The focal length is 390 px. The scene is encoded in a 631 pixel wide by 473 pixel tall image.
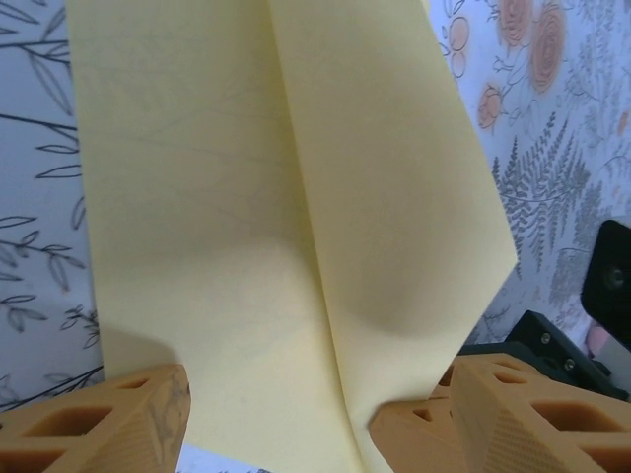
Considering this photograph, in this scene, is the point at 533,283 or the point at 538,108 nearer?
the point at 538,108

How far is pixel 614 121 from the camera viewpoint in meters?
0.287

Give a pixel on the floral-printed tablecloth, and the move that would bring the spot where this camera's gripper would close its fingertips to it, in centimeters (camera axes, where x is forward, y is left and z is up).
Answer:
[552,148], offset (12.8, -13.7, 8.6)

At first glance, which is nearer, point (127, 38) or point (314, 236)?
point (127, 38)

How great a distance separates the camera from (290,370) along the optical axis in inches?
4.85

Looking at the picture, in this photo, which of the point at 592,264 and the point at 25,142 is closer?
the point at 25,142

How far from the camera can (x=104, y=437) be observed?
61 millimetres

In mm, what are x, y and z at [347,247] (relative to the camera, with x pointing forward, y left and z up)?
(111, -10, -3)

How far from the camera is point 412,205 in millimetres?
102

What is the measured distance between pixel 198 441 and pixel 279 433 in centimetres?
3.1

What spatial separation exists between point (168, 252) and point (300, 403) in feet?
0.243

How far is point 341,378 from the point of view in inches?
5.33

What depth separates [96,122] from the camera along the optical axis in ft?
0.236

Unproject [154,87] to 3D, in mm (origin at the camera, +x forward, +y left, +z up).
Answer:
(77, 31, 30)

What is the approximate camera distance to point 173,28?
7.6cm

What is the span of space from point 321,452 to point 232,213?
0.104 meters

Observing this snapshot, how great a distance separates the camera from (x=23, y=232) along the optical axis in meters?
0.069

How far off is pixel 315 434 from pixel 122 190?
0.360 ft
